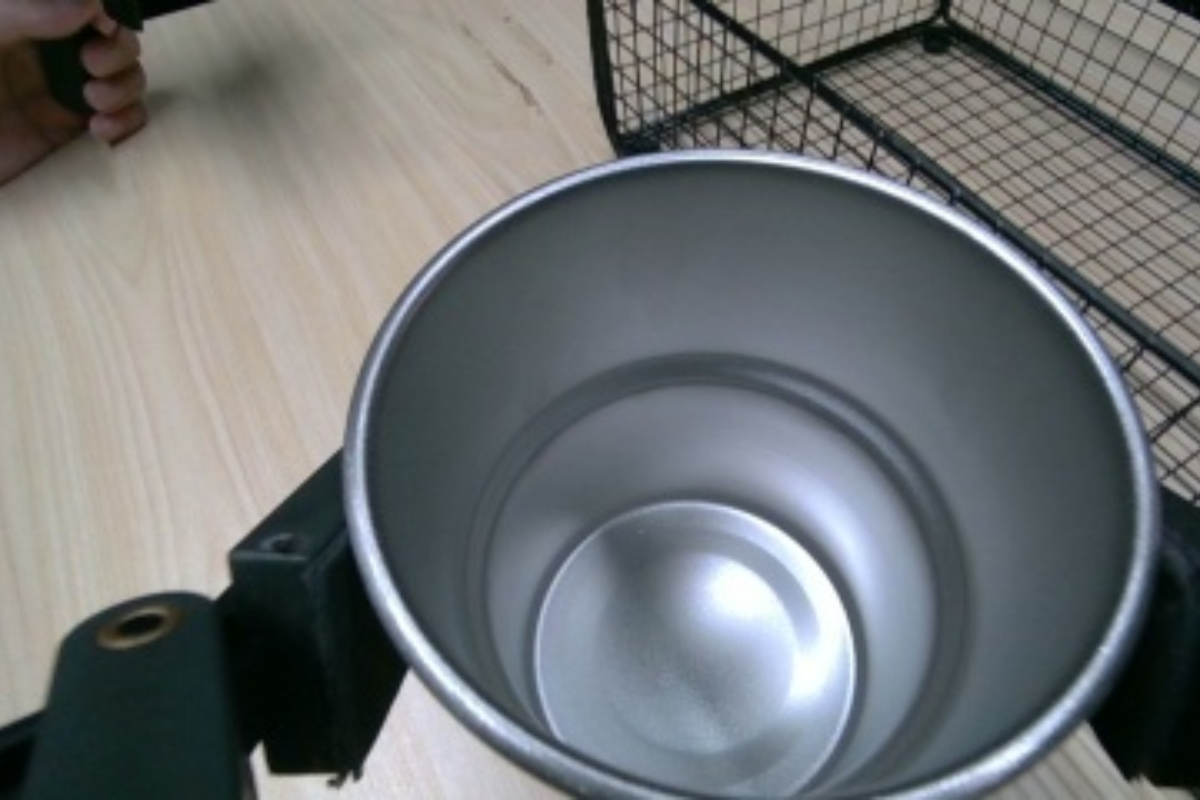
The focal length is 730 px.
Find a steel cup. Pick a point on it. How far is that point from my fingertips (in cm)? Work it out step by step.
Where the fingertips would meet: at (698, 455), depth ≈ 11.2 cm
Steel cup: at (738, 501), depth ≈ 11.5 cm
Forward = object depth − fingertip depth = 11.5 − 11.2 = 0.3 cm
Right of the fingertips ≈ 0.7 cm
Down from the fingertips ≈ 0.8 cm
Distance = √(forward² + right² + down²) = √(0.3² + 0.7² + 0.8²) = 1.1 cm
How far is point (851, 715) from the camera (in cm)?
10.0
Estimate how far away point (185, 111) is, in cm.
36.7
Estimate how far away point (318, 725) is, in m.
0.066
